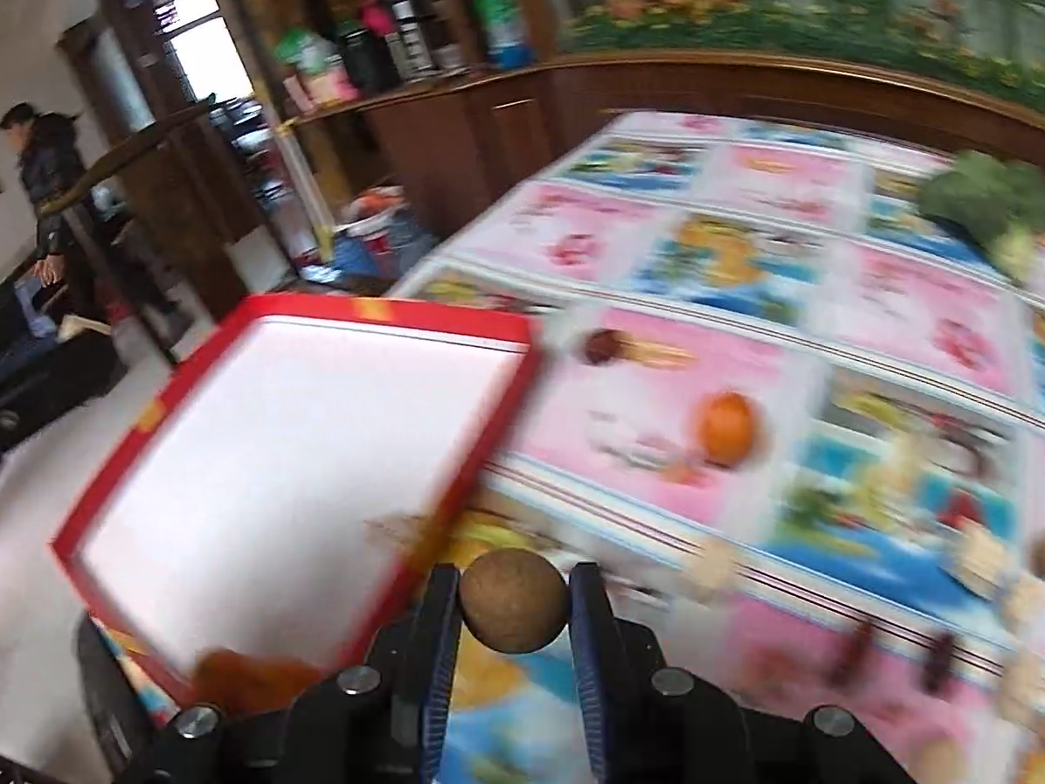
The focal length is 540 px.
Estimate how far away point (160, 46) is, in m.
2.17
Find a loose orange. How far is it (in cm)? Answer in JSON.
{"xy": [727, 427], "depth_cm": 22.3}
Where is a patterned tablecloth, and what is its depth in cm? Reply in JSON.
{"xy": [910, 290], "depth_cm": 28.3}
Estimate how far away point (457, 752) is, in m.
0.18
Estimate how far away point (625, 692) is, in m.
0.08
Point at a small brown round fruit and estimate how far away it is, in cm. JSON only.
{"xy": [515, 600], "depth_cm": 10.9}
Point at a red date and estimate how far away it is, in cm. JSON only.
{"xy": [602, 345], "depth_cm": 30.0}
